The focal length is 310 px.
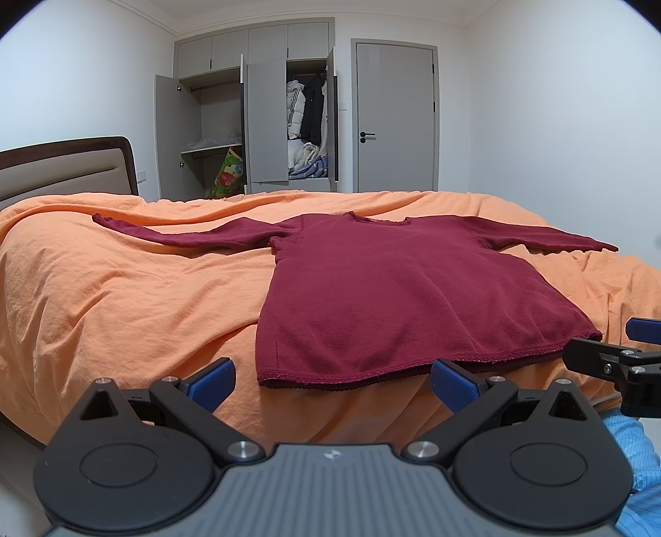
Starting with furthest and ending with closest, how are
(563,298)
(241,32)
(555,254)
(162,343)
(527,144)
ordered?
(241,32) > (527,144) > (555,254) > (563,298) > (162,343)

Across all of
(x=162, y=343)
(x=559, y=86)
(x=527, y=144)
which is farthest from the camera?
(x=527, y=144)

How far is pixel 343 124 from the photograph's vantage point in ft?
9.105

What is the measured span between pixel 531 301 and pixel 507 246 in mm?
306

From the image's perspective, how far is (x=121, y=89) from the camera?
1.684m

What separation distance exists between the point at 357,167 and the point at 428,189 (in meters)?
0.775

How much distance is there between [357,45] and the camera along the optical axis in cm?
239.7

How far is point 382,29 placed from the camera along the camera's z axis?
2306 mm

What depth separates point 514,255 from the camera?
48.3cm

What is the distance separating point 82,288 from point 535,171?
8.138 feet

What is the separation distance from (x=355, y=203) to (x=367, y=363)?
72.2 cm

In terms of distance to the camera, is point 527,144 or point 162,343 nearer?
point 162,343

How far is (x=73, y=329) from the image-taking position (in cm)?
26.1

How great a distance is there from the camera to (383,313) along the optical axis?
34.4cm

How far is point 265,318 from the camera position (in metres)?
0.332

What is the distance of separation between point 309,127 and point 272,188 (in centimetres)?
74.2

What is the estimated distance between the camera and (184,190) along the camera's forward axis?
9.754ft

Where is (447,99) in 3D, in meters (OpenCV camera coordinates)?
(1.157, -1.928, 2.607)

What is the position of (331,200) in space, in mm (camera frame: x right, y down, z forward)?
(-8, -277, 959)

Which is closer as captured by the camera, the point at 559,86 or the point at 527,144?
the point at 559,86

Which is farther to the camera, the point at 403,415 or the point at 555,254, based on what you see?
the point at 555,254

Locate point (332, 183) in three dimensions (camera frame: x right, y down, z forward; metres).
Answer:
(-0.016, -1.033, 2.946)

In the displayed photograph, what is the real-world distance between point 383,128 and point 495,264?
9.219 ft
